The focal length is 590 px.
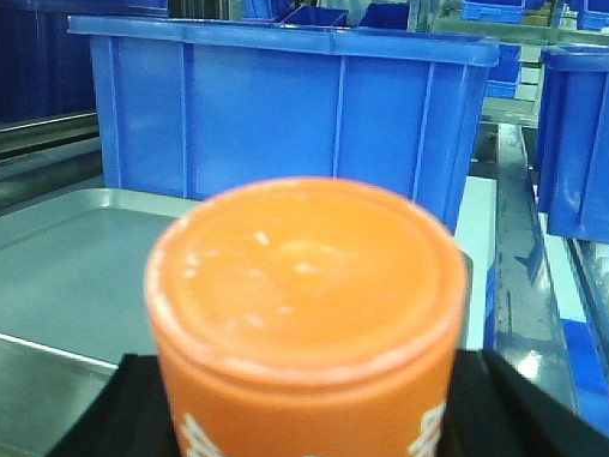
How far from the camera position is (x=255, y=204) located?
96mm

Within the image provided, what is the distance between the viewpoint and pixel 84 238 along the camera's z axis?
47.1cm

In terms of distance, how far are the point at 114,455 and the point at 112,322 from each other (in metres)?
0.293

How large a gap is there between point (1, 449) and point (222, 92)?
299mm

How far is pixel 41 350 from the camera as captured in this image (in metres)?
0.293

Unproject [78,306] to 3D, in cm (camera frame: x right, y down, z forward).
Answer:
(-14.2, 4.9, 37.4)

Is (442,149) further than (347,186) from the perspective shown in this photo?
Yes

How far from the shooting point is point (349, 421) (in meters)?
0.073

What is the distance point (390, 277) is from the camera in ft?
0.272

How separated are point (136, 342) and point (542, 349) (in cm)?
23.1

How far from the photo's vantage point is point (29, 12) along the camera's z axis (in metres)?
0.779

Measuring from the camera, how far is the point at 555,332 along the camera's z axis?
1.163 ft

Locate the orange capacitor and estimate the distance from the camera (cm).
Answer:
(308, 323), 7.6 cm

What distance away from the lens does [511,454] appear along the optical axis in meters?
0.085

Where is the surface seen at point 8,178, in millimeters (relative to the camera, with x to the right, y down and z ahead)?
(-282, -48, 569)

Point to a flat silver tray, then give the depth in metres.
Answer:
(25, 260), 0.429 metres

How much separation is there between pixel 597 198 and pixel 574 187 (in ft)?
0.071

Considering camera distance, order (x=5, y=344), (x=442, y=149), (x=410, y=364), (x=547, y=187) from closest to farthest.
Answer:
(x=410, y=364) → (x=5, y=344) → (x=442, y=149) → (x=547, y=187)

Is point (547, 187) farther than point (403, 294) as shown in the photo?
Yes
